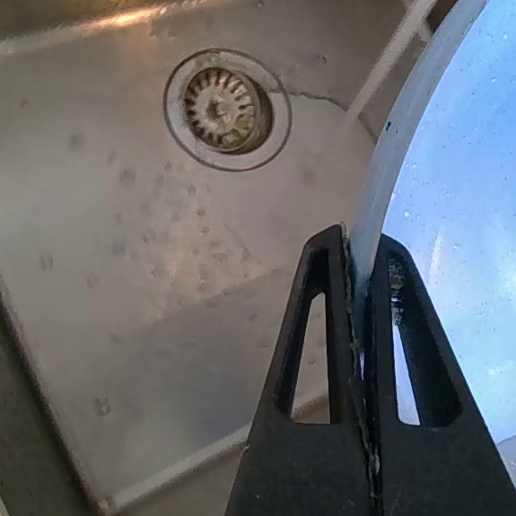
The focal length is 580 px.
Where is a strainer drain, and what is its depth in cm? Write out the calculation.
Position in the image: (227, 109)
Edges: (180, 64), (273, 156)
Size in the image = sqrt((273 - 180)^2 + (156 - 64)^2) = 131 px
True size: about 11.3 cm
Depth = focal length * true size / size in the image = 580 * 11.3 / 131 = 50.0 cm
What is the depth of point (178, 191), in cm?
49.0
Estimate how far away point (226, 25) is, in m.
0.524
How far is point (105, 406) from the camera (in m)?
0.452
